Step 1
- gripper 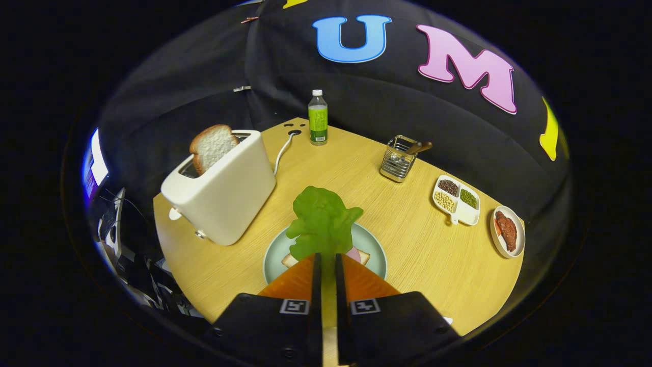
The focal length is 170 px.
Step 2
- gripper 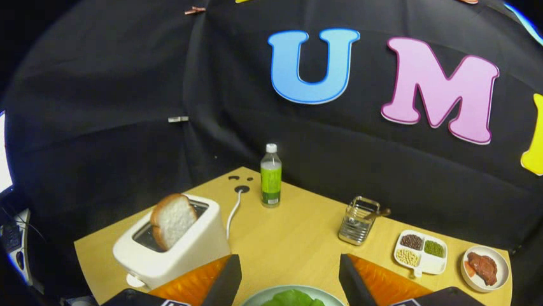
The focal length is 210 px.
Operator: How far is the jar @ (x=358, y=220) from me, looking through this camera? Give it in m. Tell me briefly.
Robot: The jar @ (x=358, y=220) appears at a camera distance of 0.438 m.
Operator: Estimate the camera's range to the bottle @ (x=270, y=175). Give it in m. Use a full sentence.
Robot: Seen from the camera, the bottle @ (x=270, y=175) lies at a depth of 0.594 m.
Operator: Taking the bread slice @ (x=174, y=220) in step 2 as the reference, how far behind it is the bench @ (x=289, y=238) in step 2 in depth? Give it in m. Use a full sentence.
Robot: Measured from the camera, the bench @ (x=289, y=238) in step 2 sits behind the bread slice @ (x=174, y=220) in step 2 by 0.198 m.
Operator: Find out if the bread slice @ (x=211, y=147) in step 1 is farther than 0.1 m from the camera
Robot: yes
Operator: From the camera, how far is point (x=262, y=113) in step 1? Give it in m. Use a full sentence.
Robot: Point (x=262, y=113) in step 1 lies at roughly 0.837 m from the camera.
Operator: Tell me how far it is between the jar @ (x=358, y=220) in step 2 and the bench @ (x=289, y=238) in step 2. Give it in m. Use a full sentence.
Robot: The Euclidean distance from the jar @ (x=358, y=220) in step 2 to the bench @ (x=289, y=238) in step 2 measures 0.178 m.
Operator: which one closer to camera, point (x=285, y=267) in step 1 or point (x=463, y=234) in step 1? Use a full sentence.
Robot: In the depth comparison of point (x=285, y=267) in step 1 and point (x=463, y=234) in step 1, the closer one is point (x=285, y=267) in step 1.
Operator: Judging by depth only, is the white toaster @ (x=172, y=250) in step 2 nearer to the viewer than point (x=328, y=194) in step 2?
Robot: yes
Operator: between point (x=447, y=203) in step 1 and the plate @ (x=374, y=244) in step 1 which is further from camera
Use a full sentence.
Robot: From the camera's viewpoint, the farther of point (x=447, y=203) in step 1 and the plate @ (x=374, y=244) in step 1 is point (x=447, y=203) in step 1.
